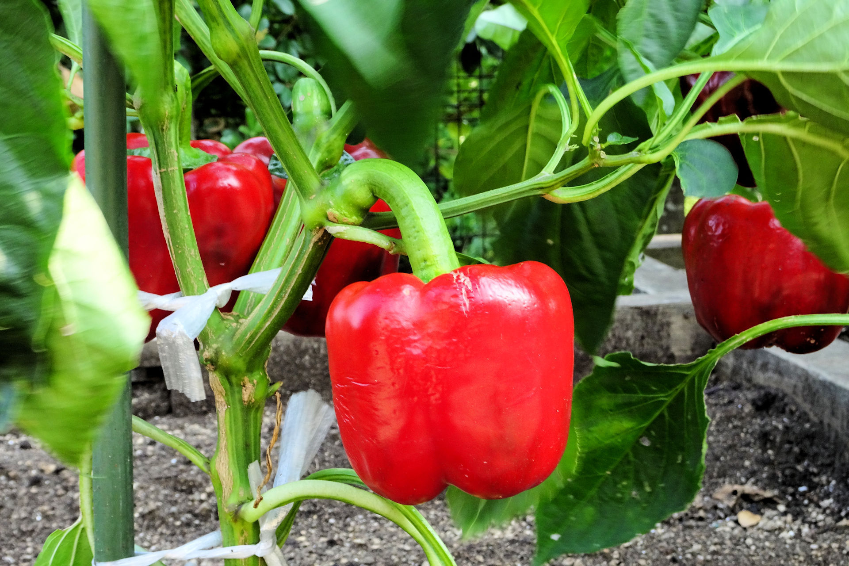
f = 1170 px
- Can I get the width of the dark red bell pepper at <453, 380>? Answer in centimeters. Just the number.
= 8.6
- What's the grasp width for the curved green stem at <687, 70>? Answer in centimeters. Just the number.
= 0.4
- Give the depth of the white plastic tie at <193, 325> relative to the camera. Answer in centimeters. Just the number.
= 45.4
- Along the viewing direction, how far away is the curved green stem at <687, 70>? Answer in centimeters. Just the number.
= 41.9
